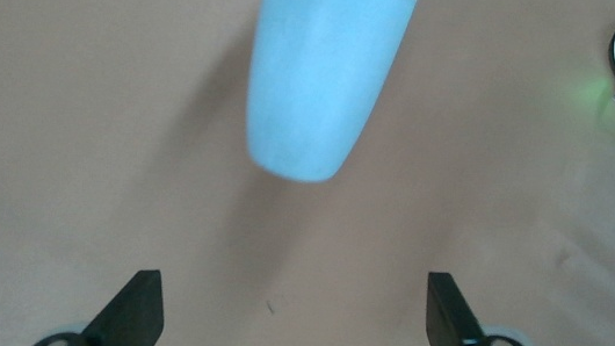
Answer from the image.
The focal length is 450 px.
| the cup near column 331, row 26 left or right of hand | right |
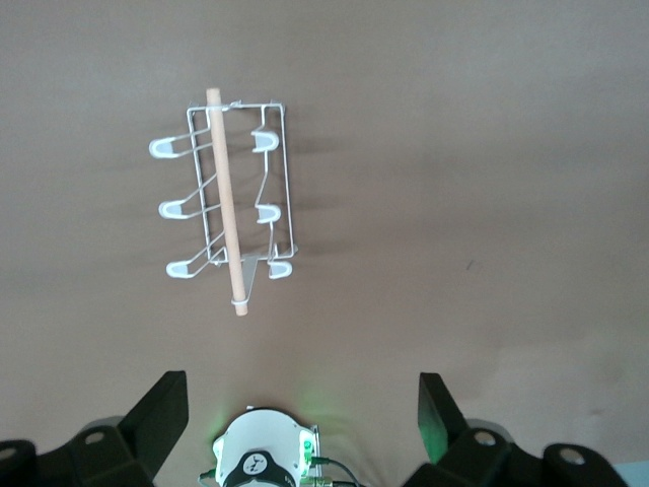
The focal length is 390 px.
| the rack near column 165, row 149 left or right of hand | left |
